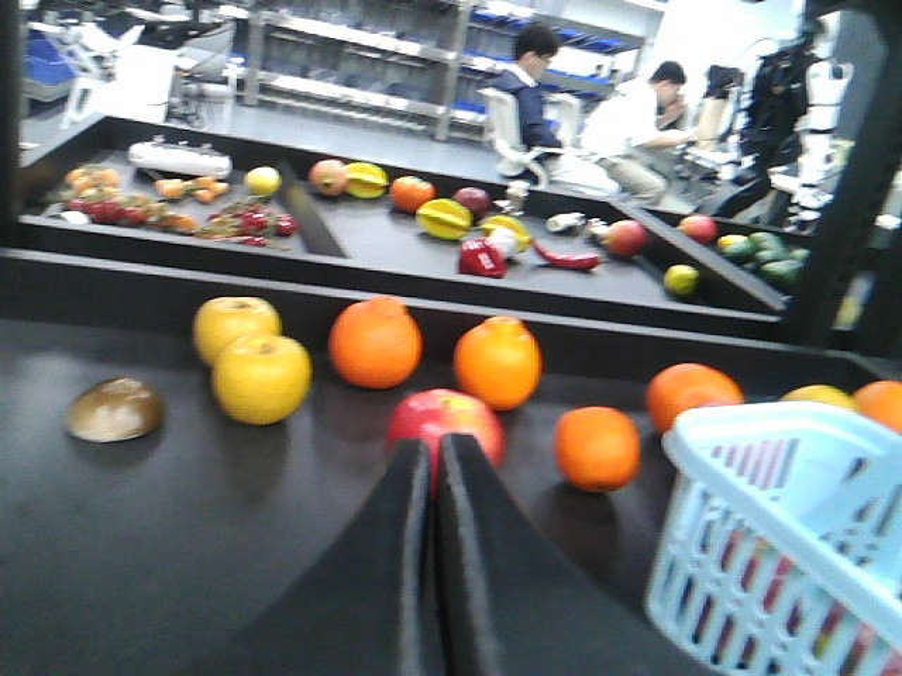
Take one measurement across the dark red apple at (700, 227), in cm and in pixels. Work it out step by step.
Physical span ≈ 8.7 cm
Edge pixels: (684, 217), (716, 237)
Span in pixels = √((716 − 684)² + (237 − 217)²) = 38 px
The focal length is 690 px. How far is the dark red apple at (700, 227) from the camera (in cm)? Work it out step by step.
Distance from the camera = focal length × physical span / span in pixels = 690 × 8.7 / 38 = 158.0 cm
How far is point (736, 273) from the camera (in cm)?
124.8
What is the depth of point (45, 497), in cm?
48.9
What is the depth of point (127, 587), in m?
0.431
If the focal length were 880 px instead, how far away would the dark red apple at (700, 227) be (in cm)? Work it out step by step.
Distance from the camera = focal length × physical span / span in pixels = 880 × 8.7 / 38 = 201.5 cm
